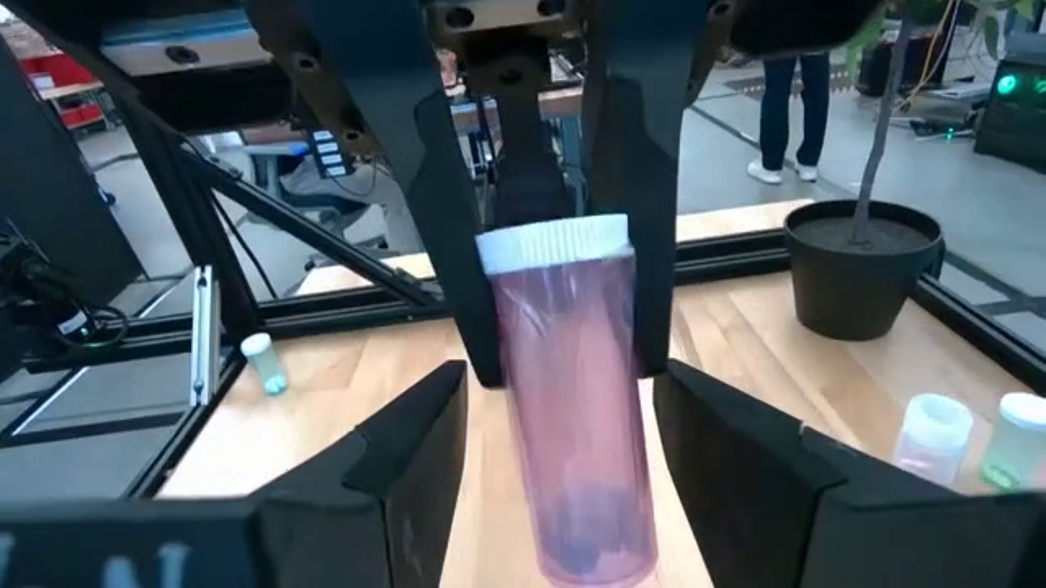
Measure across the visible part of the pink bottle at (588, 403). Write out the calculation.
Real size ≈ 2.2 cm
Opposite edges: (514, 417), (638, 394)
Apparent size = √((638 − 514)² + (417 − 394)²) = 126 px
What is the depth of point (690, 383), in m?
0.09
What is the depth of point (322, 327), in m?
0.64
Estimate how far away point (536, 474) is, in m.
0.09
